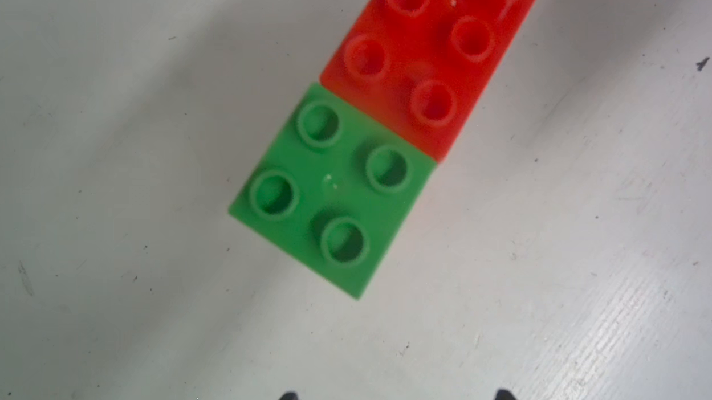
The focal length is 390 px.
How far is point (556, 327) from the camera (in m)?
0.212
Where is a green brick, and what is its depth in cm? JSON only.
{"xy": [335, 183], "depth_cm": 7.7}
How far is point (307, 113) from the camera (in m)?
0.078
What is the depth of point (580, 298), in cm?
21.5
